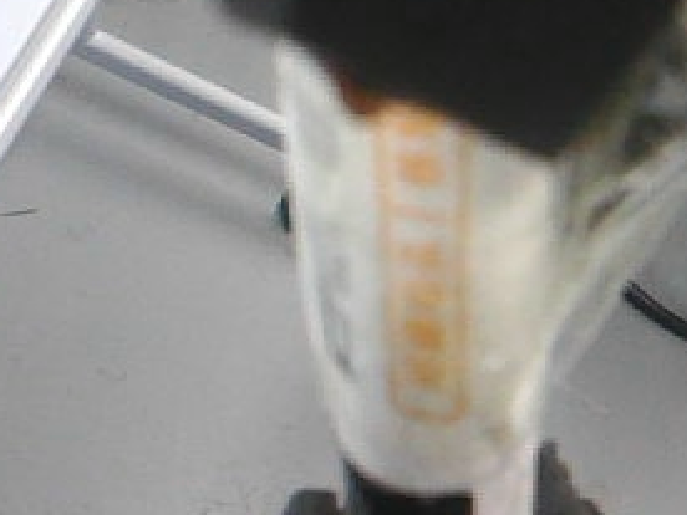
Which of the spot at pixel (618, 143) and the spot at pixel (73, 347) is at the greater distance from the camera? Answer in a sentence.

Measured from the camera, the farther of the spot at pixel (618, 143) and the spot at pixel (73, 347) is the spot at pixel (73, 347).

What's the as-the-crow-flies distance from the spot at pixel (650, 401) to the spot at pixel (267, 352) in centimetres? Answer in a sentence.

The segment joining the spot at pixel (650, 401) and the spot at pixel (267, 352) has a length of 39.9 cm.

Less than 50 cm between the lens and the spot at pixel (267, 352)?

No.

Let me know the depth of the spot at pixel (78, 468). Measure in centimetres. Answer in a sentence.

Relative to the camera, the spot at pixel (78, 468) sits at a depth of 106.1 cm.

Distance of the spot at pixel (73, 347) relative to the spot at pixel (51, 506) in centimetres? Answer in a sentence.

The straight-line distance between the spot at pixel (51, 506) and the spot at pixel (73, 347) is 14.5 cm.

